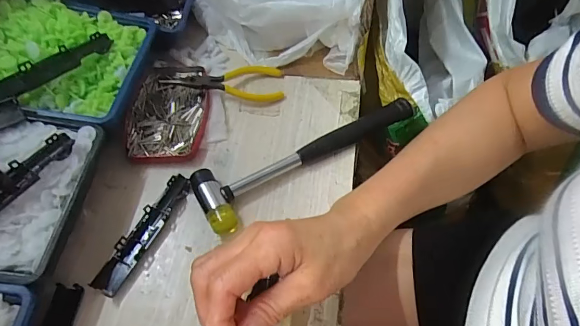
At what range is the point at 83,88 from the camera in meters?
0.391

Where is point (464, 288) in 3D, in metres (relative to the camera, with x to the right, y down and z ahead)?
(0.191, 0.138, 0.430)

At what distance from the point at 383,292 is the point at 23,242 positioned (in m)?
0.361

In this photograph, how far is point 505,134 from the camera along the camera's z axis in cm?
31.7

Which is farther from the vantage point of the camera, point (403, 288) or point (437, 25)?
point (437, 25)

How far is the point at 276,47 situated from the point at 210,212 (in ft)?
0.694

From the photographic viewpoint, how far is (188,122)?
0.417m

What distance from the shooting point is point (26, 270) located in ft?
0.966

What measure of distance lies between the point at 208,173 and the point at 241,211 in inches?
1.85

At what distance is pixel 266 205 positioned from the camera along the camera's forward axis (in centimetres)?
36.7

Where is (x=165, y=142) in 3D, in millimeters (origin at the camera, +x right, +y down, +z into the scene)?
(-126, -21, 400)

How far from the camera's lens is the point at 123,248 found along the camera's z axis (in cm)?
34.2

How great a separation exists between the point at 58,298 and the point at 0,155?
0.128 m

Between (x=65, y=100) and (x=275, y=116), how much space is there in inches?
8.16

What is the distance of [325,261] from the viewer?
228 millimetres

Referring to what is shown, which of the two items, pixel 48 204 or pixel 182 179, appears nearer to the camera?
pixel 48 204

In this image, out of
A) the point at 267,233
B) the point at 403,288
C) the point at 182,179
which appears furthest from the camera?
the point at 403,288

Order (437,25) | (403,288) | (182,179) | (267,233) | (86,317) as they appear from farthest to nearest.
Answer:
(437,25)
(403,288)
(182,179)
(86,317)
(267,233)

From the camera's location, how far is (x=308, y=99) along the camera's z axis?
1.383 feet

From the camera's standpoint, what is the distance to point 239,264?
214mm

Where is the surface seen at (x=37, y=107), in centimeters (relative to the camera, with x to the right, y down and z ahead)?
(-23.7, -5.3, 36.9)

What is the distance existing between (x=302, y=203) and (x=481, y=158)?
157 millimetres

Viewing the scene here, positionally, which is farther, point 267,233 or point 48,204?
point 48,204
